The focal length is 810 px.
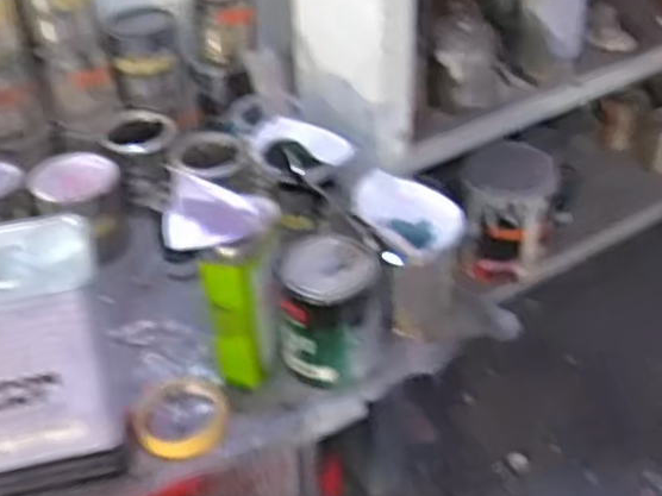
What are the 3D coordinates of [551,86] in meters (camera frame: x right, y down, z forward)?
(0.347, -0.255, 1.248)

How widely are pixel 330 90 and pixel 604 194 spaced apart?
86.1 centimetres

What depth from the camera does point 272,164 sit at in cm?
101.9

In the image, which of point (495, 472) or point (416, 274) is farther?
point (495, 472)

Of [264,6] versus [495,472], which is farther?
[495,472]

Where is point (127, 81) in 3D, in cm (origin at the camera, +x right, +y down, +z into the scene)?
(-28.5, -23.5, 113.4)

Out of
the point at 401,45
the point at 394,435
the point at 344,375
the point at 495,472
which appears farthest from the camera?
the point at 495,472

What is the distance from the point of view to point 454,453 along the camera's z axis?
5.843ft

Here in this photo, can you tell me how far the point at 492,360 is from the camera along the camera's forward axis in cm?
183.5

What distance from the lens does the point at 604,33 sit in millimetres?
1340

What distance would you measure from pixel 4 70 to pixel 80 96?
100 mm

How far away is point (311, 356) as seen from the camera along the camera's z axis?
2.871 ft

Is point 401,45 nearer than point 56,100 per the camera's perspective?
Yes

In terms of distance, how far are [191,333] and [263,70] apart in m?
0.35

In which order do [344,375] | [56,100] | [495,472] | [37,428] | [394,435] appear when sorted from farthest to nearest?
[495,472] > [394,435] > [56,100] > [344,375] > [37,428]

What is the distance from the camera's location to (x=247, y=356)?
871mm

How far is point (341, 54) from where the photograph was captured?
1069 mm

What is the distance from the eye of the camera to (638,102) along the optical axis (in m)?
1.64

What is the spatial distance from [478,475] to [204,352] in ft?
3.25

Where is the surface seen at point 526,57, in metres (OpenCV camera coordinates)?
(0.318, -0.310, 1.287)

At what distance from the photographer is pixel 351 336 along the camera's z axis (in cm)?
86.2

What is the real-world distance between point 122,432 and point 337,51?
1.818 ft

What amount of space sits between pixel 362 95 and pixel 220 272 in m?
0.36
